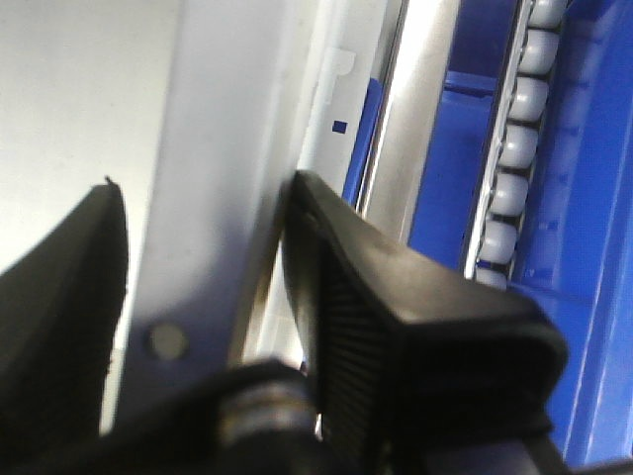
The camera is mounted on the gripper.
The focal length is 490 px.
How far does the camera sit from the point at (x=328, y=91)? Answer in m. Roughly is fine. 0.31 metres
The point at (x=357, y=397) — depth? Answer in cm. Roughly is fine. 7 centimetres
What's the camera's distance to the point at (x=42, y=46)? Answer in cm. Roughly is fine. 26 centimetres
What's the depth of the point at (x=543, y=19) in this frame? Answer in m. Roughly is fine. 0.34 metres
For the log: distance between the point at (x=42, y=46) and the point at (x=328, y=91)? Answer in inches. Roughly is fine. 6 inches
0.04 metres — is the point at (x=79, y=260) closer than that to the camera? nope
